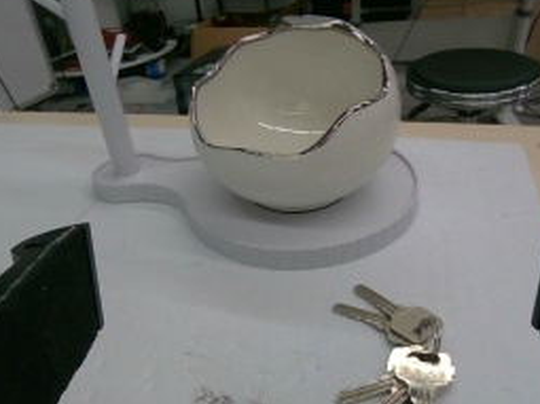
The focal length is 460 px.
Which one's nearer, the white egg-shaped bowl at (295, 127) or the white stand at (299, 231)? The white stand
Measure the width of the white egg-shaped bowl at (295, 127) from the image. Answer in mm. 124 mm
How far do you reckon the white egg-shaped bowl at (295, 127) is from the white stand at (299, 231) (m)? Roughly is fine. 0.09 m
